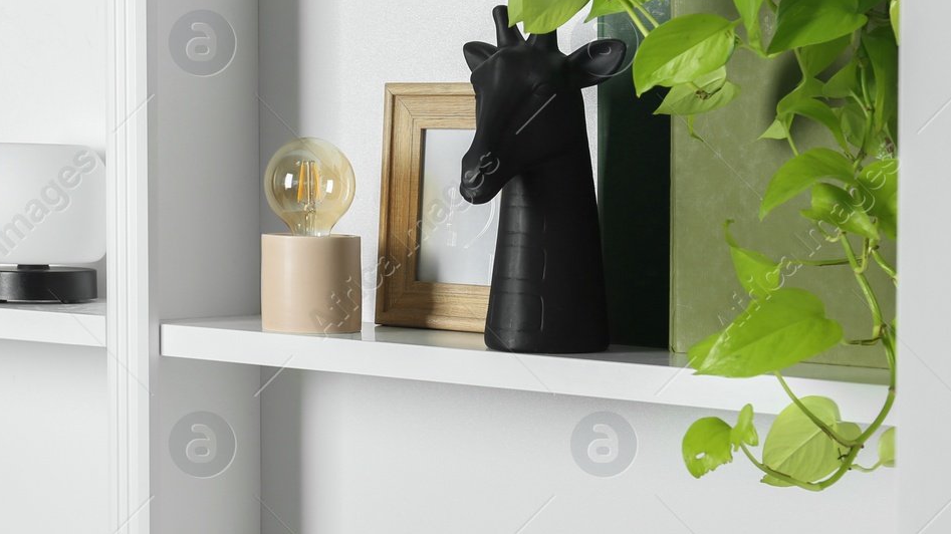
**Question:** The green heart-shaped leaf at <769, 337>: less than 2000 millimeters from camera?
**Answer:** Yes.

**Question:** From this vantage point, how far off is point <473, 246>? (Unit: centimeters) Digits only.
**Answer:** 172.7

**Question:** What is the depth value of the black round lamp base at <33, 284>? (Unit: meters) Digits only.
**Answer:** 1.866

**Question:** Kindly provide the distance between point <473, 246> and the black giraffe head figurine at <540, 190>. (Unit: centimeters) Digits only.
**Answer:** 15.8

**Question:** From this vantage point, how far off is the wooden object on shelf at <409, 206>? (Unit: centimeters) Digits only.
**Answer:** 175.9

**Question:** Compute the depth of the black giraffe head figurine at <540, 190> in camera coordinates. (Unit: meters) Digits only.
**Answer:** 1.582

